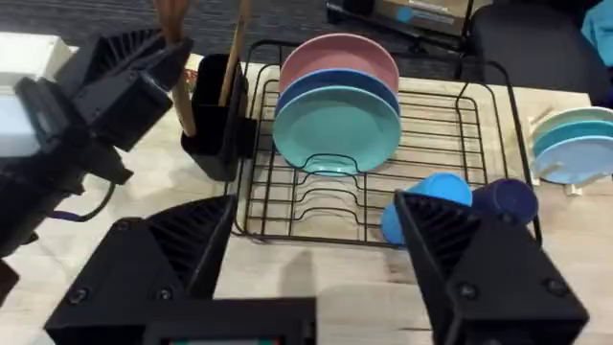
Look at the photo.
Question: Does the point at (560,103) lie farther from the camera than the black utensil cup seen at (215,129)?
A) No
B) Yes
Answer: B

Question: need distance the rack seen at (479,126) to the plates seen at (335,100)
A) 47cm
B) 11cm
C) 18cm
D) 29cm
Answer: D

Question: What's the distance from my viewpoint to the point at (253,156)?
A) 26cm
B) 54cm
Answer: B

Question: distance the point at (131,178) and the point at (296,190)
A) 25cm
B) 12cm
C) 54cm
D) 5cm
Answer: A

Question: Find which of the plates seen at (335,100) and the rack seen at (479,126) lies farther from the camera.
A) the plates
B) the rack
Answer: B

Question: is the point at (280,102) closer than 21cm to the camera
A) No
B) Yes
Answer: A

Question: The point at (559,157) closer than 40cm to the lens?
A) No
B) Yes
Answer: A

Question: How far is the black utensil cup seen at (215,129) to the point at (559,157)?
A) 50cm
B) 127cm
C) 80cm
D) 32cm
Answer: A

